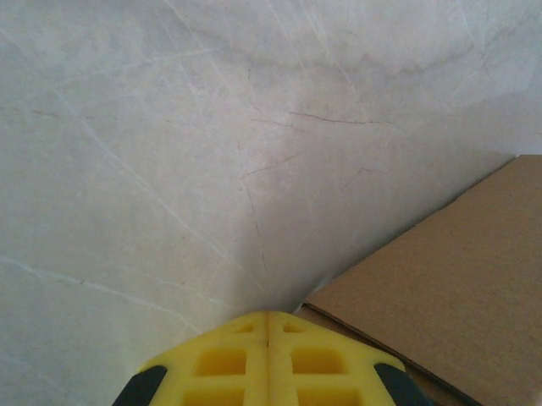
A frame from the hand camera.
<question>Of the box near (449, 288) and point (480, 197), which is a longer way from the camera?</question>
<answer>Point (480, 197).</answer>
<question>Find the distance between point (49, 255) and the camera. Measure in millimeters. A rough figure will do.</question>
<answer>~61 mm.</answer>
<question>What is the depth value of point (130, 304)? Measure in millimeters. A rough figure will do.</question>
<answer>~71 mm.</answer>
